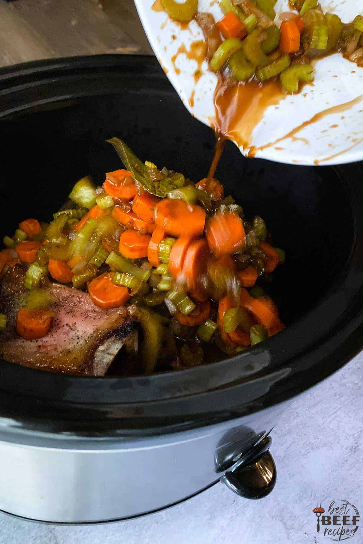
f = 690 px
(1) Depth check: which is nearer the camera, the orange carrot round at 179,217 or the point at 309,350?
[A] the orange carrot round at 179,217
[B] the point at 309,350
Solution: B
(2) Distance of the black plastic handle knob at 253,473 from the lens?
[A] 456 millimeters
[B] 277 millimeters
Solution: A
(3) What's the z-distance of the point at 117,231 from the camera?
[A] 713 millimeters
[B] 508 millimeters
Solution: B
(4) Give the depth of the point at 235,189 relative to the camera.
[A] 836 millimeters
[B] 551 millimeters
Solution: B
(5) How much distance separates the camera from the point at 127,131?
[A] 540 millimeters
[B] 199 millimeters
[C] 121 millimeters
[D] 328 millimeters
Solution: A
(6) How far are the orange carrot round at 179,217 and the black plastic handle knob at 253,473 from each other?
[A] 254 millimeters
[B] 178 millimeters
Solution: B
